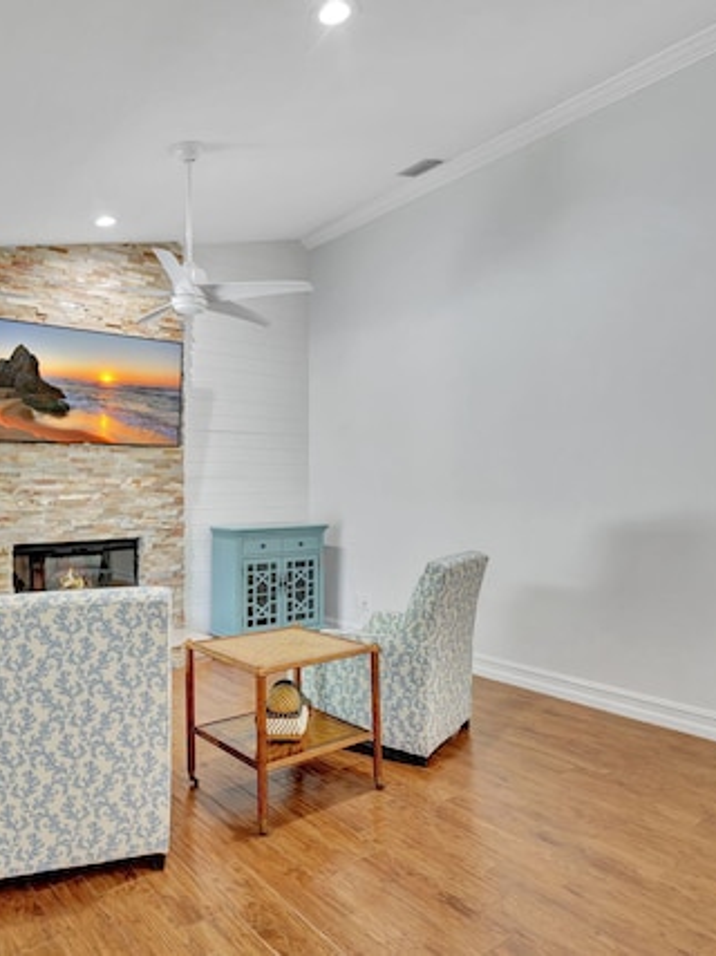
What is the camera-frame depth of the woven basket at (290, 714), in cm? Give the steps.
Edges: (287, 678), (287, 742)
Physical size parallel to the image plane ≈ 27.2 cm
Size in pixels = 742 - 678 = 64 px
Focal length ≈ 740 px
Distance = focal length · physical size / size in pixels = 740 · 27.2 / 64 = 314.5 cm
